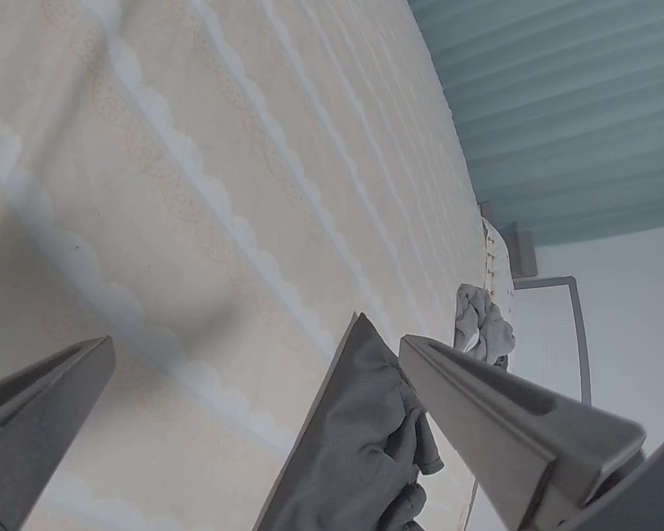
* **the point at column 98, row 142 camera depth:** 3.9 in.
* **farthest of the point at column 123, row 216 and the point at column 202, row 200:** The point at column 202, row 200.
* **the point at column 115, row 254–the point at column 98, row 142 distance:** 1.9 in.
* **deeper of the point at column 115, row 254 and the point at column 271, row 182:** The point at column 271, row 182.
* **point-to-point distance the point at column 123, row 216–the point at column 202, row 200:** 1.8 in.
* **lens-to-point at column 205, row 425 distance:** 5.9 in.
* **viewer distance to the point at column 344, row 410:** 9.6 in.
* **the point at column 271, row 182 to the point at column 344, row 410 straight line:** 7.1 in.
